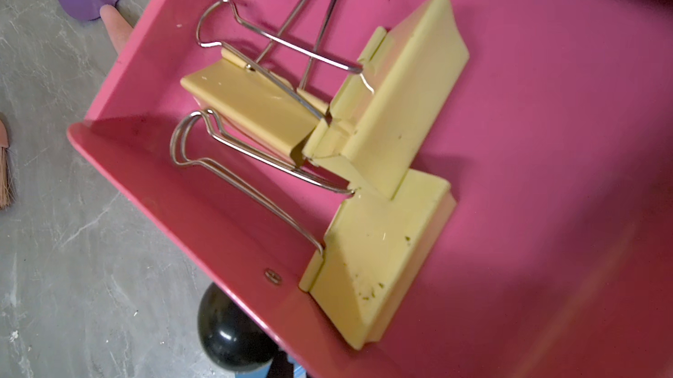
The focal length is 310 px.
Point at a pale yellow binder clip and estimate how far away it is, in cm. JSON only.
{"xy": [359, 136], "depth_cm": 8.3}
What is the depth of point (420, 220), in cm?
8.5
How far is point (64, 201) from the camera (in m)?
0.28
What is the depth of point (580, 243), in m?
0.09
